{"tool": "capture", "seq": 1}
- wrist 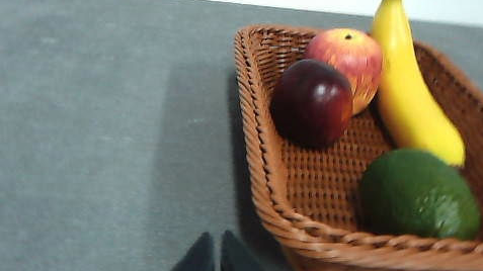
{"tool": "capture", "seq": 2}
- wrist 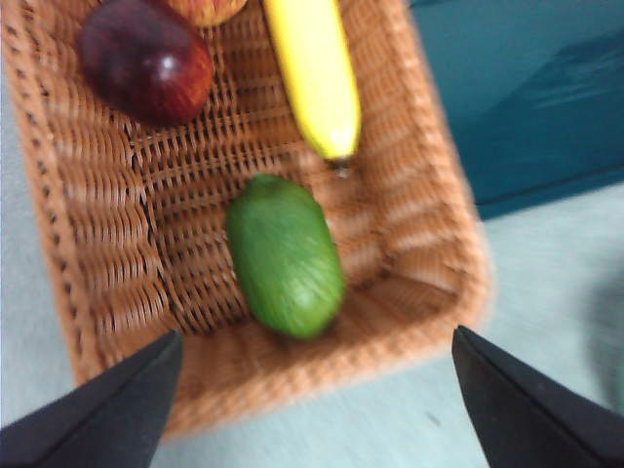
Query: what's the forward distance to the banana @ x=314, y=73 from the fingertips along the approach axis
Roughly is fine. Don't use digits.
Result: Fifteen centimetres.
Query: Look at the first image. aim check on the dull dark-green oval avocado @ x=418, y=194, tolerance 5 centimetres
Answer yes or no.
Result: No.
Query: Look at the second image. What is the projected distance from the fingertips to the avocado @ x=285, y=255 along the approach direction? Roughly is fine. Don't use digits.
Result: Eight centimetres.
